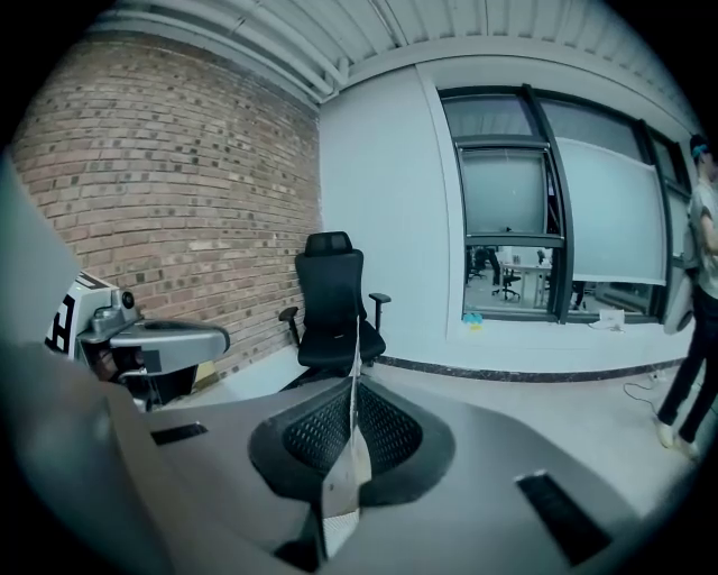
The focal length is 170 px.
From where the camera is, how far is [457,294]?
107.8cm

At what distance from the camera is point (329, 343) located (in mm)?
1021

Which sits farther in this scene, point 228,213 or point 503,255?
point 503,255

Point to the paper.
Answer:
[342, 482]

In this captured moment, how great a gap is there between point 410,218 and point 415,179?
0.296m

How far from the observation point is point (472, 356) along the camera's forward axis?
108.3 cm

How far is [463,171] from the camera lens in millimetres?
1142

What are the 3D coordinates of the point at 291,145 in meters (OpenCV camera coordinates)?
(-0.552, -1.202, 1.052)

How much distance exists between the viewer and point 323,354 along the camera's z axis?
903 mm

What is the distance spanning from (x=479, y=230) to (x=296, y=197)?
1544 mm

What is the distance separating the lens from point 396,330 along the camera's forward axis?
4.432 feet

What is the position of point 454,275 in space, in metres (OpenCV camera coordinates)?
(0.652, -0.127, 1.065)

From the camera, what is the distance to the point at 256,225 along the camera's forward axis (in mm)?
931

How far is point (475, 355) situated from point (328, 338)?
1074 millimetres

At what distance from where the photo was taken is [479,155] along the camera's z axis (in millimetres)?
1027

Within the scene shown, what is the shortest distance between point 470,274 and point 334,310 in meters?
1.221

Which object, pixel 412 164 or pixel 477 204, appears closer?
pixel 412 164

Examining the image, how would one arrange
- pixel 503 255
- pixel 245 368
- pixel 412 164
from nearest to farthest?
pixel 245 368 < pixel 412 164 < pixel 503 255
